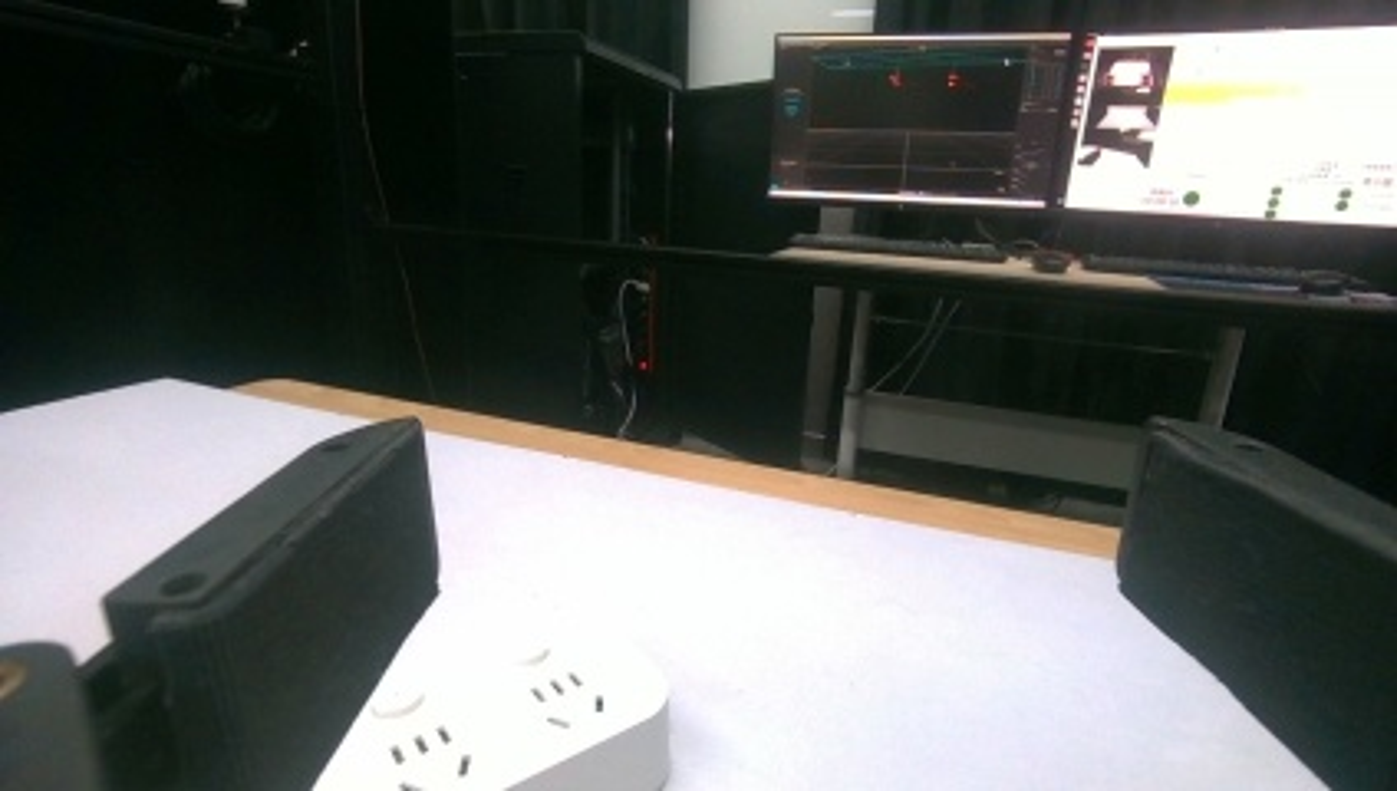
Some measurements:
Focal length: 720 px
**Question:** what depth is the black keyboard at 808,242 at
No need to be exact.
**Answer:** 161 cm.

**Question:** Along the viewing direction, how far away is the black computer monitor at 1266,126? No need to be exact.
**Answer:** 137 cm.

